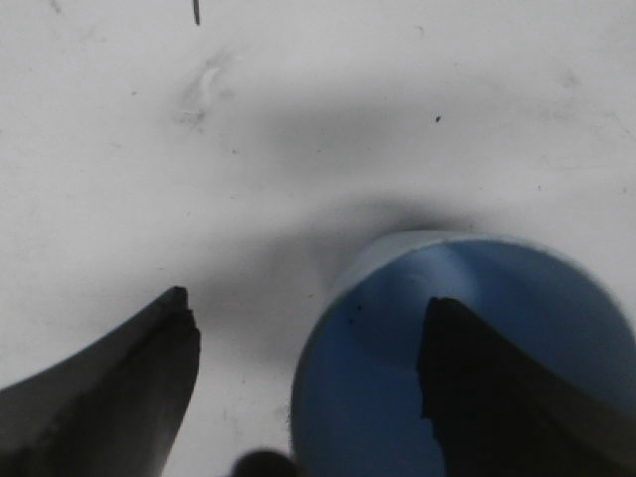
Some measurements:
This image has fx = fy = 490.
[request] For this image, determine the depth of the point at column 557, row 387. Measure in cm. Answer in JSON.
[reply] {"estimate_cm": 8.0}
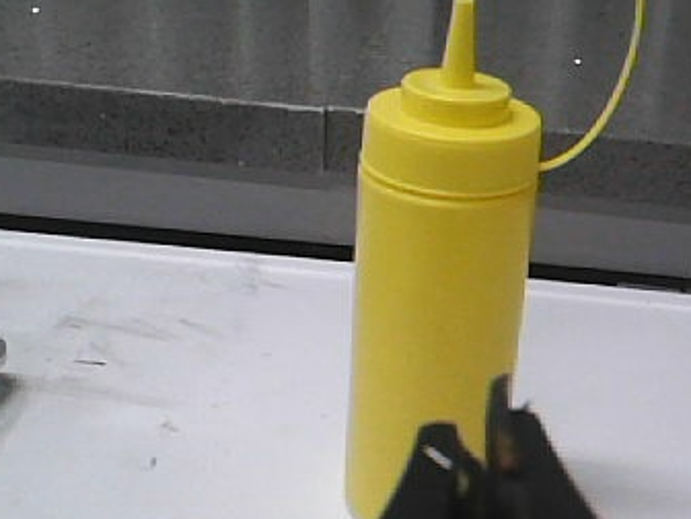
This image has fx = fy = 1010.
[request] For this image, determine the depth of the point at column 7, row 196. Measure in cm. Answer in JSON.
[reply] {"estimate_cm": 62.9}
